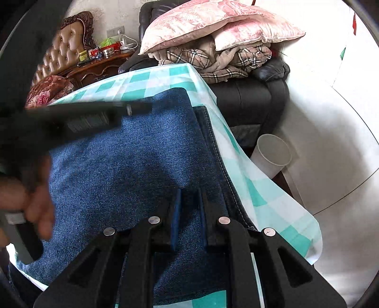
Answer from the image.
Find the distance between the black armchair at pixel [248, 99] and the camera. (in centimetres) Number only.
60.9
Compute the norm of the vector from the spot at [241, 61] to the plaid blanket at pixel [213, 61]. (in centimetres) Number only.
13.6
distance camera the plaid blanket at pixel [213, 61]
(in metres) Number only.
0.555
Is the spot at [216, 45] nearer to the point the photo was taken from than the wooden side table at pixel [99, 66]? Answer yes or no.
Yes.
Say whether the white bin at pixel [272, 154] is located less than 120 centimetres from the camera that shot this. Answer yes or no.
Yes.
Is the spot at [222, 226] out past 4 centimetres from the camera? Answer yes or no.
Yes.
